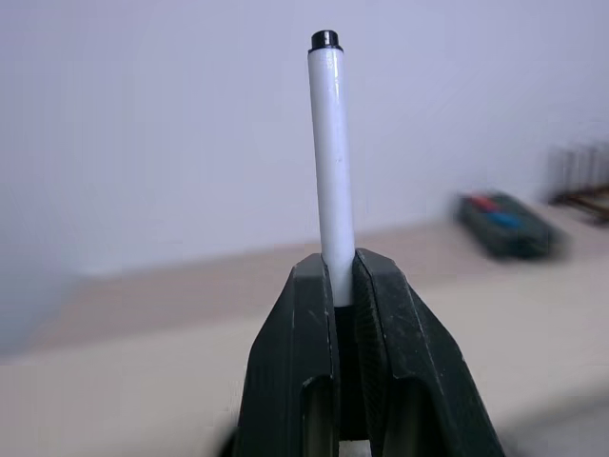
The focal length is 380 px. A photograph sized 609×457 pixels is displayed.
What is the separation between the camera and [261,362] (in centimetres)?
6.2

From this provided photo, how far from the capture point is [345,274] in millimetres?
93

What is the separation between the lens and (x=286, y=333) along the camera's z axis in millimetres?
66

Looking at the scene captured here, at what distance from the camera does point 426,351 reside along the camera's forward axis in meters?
0.062

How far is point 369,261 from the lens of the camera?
87mm

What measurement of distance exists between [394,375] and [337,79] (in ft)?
0.239

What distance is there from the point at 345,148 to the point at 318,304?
4.4 centimetres

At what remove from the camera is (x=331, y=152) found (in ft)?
0.313

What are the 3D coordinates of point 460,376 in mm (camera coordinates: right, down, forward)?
(25, 24, 60)

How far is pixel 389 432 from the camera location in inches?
2.46

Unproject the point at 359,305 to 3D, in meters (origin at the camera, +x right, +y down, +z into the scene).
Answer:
(0.012, 0.017, 0.084)

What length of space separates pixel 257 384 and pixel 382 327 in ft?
0.077

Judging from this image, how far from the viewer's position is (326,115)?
0.096 meters

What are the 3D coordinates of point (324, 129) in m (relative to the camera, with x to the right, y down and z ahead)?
(0.005, -0.026, 0.096)

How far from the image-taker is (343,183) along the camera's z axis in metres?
0.096
